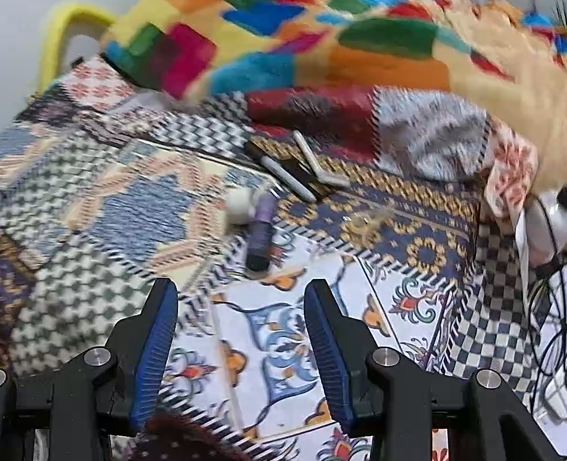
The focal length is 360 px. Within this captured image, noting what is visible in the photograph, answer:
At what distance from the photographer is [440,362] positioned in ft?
0.959

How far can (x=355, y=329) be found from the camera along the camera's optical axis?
9.5cm

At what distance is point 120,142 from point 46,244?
20.0 centimetres

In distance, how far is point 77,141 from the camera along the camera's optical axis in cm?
48.2

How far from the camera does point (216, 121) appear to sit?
48.7cm

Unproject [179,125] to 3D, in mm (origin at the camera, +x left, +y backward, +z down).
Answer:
(153, -497, -155)

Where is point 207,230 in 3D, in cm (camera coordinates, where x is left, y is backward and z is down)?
(8.0, -37.3, 0.1)

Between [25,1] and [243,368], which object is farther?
[25,1]

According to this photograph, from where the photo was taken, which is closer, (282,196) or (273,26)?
(282,196)

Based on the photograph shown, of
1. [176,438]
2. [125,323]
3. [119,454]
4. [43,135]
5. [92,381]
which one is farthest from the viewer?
[43,135]

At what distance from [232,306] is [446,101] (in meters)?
0.371

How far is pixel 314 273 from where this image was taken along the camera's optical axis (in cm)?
33.5

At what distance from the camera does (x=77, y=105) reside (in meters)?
0.664

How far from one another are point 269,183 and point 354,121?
0.541 feet

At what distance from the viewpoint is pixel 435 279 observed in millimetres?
319

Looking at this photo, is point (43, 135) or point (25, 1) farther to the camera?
point (25, 1)

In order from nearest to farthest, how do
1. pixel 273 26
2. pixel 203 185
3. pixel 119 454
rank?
pixel 119 454 < pixel 203 185 < pixel 273 26

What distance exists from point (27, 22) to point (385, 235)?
1395 mm

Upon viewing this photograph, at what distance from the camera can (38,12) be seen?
0.912 meters

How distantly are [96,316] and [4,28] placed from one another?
1235mm

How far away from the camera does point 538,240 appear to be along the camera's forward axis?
33.5cm

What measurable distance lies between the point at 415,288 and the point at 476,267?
4.84 inches

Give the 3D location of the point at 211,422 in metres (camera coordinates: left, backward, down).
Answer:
(0.053, -0.255, 0.157)
